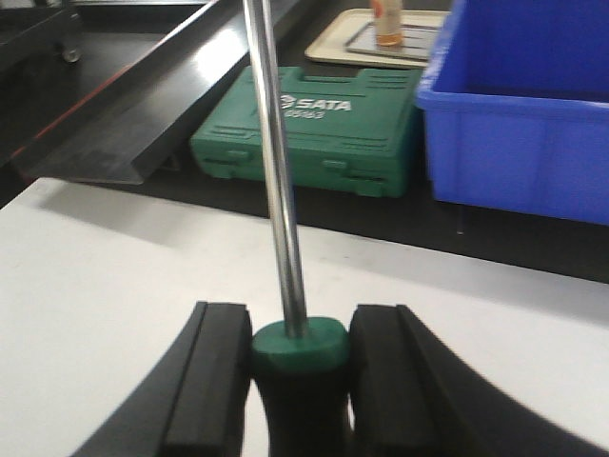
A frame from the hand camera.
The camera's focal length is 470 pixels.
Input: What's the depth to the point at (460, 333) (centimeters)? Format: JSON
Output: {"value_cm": 55}
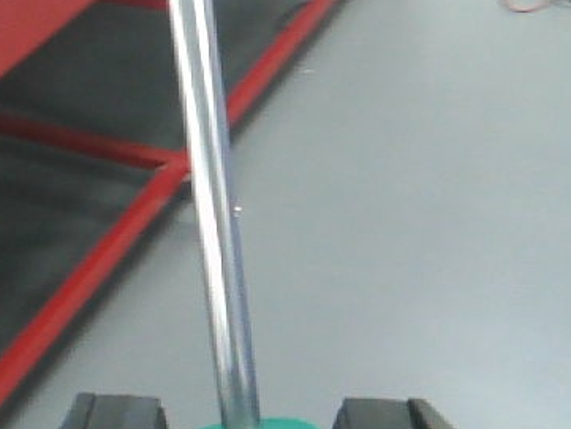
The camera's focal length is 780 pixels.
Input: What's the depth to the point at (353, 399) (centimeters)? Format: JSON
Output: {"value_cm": 11}
